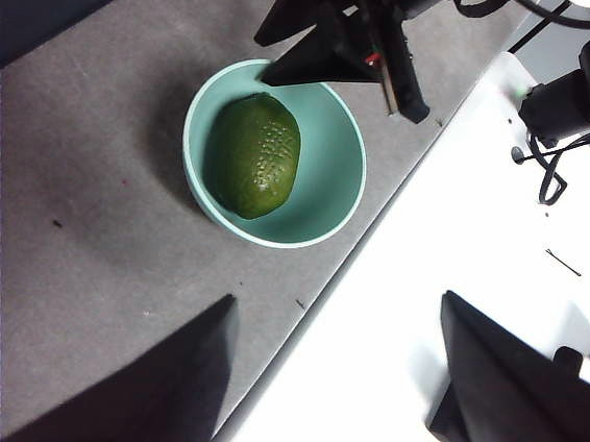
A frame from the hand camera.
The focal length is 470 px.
Euclidean distance to the bowl at 325,196 from fingertips: 20.4 cm
